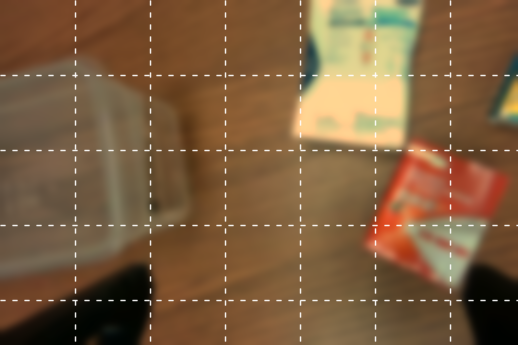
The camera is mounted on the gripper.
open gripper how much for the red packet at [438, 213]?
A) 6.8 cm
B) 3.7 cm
A)
